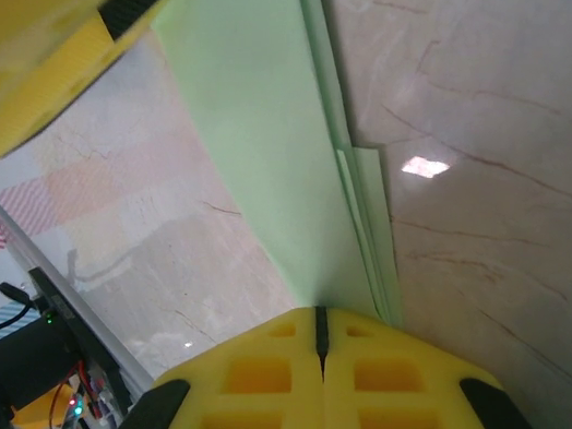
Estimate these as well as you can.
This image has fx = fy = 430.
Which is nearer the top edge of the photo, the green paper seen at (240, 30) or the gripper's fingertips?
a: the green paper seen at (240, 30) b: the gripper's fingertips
a
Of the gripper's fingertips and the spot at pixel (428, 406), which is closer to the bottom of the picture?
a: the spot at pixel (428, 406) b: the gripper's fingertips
a
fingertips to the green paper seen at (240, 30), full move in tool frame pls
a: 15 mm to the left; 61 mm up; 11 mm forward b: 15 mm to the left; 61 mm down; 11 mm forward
a
